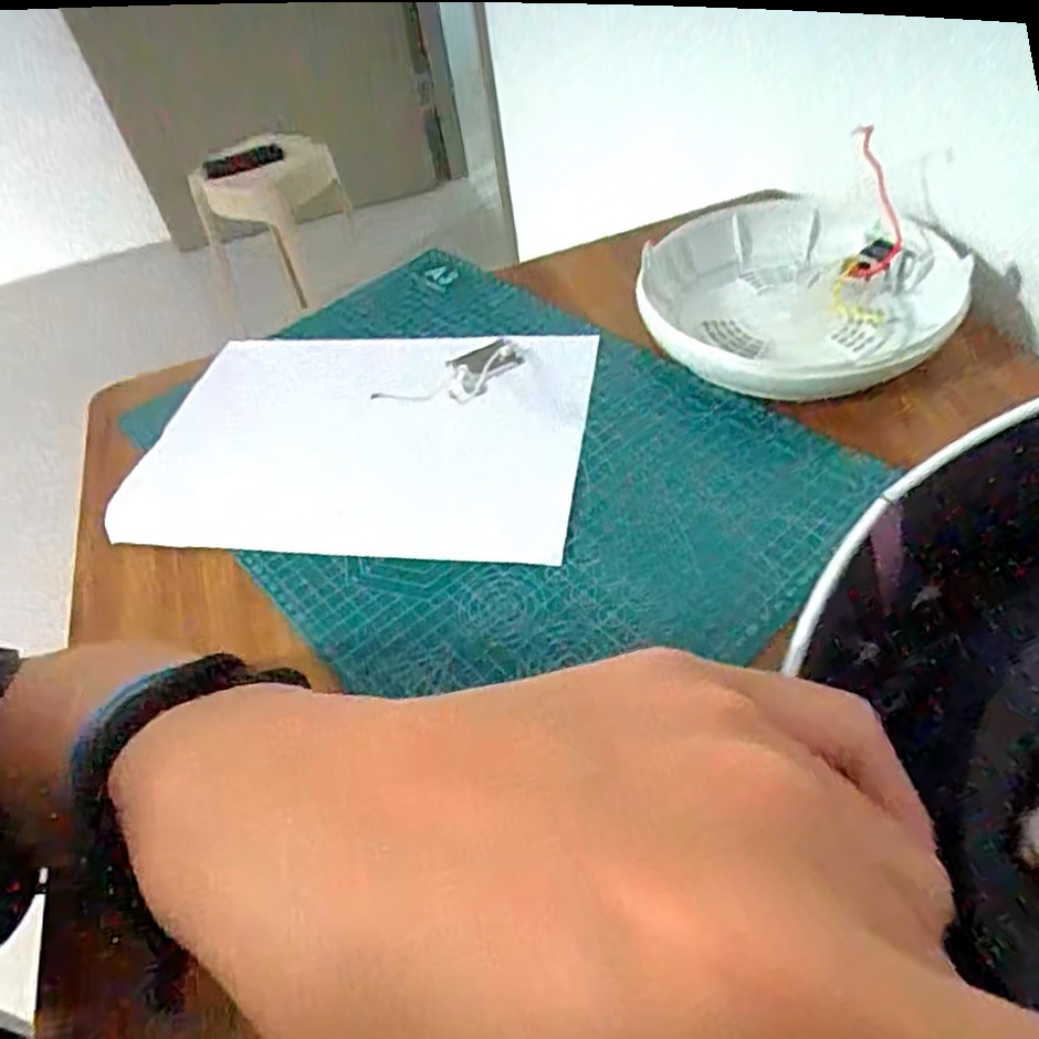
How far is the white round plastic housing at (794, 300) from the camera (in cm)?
52.0
